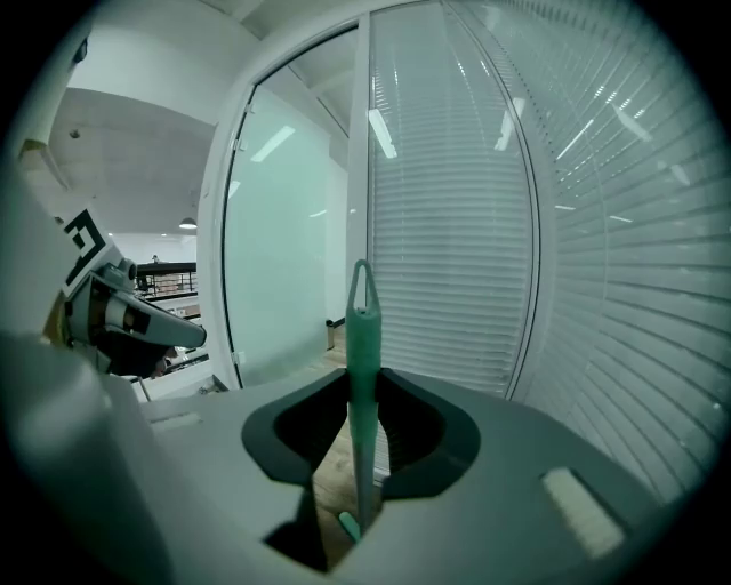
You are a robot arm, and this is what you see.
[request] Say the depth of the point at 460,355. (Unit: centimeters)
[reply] 38.9 centimeters from the camera.
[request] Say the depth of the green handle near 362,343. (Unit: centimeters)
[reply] 10.0 centimeters from the camera.
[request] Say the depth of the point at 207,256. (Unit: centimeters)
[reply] 83.5 centimeters from the camera.
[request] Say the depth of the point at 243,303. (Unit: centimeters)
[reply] 97.9 centimeters from the camera.
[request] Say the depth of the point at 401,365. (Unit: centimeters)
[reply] 45.5 centimeters from the camera.
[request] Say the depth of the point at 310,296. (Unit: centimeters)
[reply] 152.5 centimeters from the camera.
